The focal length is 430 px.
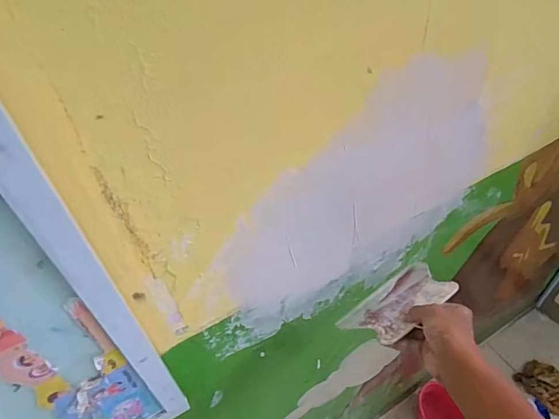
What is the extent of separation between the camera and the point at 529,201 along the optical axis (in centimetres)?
82.9

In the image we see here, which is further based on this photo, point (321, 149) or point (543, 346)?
point (543, 346)

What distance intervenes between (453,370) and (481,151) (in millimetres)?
322

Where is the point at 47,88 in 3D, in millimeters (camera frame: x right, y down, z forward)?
(-136, -71, 276)

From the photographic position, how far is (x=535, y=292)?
4.999 feet

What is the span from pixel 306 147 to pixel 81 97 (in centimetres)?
19.7

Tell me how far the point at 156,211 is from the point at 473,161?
45.7 cm

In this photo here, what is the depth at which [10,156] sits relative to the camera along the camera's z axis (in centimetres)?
26.3

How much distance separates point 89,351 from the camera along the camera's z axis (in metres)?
0.410

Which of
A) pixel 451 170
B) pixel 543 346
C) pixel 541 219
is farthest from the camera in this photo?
pixel 543 346

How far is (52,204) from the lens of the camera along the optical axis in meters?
0.297

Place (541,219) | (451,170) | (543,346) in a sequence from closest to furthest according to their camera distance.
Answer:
(451,170)
(541,219)
(543,346)

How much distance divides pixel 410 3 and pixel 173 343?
0.428 m

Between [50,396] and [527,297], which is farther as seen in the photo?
[527,297]

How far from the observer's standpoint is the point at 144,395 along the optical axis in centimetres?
50.0

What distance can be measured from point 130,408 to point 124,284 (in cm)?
19.0

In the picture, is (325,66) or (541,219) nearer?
(325,66)

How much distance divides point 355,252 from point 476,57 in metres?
0.284

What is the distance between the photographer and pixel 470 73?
48.4cm

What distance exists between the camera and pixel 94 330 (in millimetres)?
394

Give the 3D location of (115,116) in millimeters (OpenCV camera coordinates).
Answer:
(-108, -61, 306)

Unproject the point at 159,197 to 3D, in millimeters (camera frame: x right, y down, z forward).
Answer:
(-96, -9, 364)

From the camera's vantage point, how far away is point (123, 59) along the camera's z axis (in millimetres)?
286
